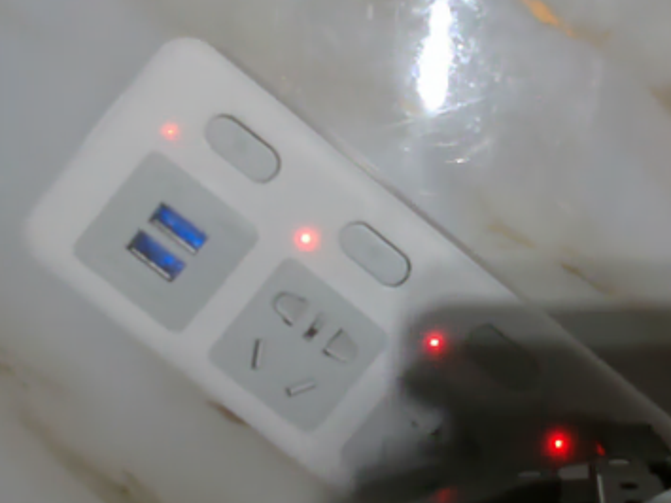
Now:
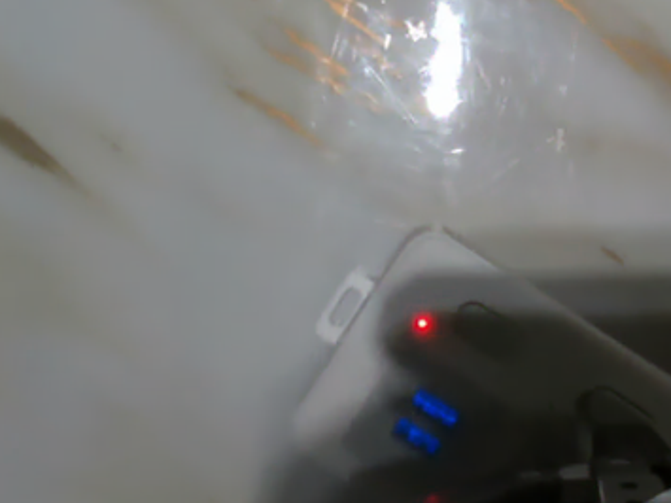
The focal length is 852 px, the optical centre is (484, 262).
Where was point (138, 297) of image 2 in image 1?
out of view
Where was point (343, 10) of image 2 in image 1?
out of view
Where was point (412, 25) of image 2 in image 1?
out of view
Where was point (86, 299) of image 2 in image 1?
out of view
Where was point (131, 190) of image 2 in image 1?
out of view
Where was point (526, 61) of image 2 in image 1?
out of view
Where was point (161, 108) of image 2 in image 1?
out of view
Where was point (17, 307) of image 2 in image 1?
out of view
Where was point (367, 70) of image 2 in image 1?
out of view
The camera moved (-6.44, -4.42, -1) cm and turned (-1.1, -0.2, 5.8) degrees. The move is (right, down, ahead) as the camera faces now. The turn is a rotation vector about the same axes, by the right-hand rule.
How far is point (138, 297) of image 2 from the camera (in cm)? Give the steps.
In image 1: out of view, so can't triangulate
Estimated depth ≈ 24.9 cm
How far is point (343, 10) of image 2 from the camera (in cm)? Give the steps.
In image 1: out of view, so can't triangulate
Estimated depth ≈ 24.2 cm
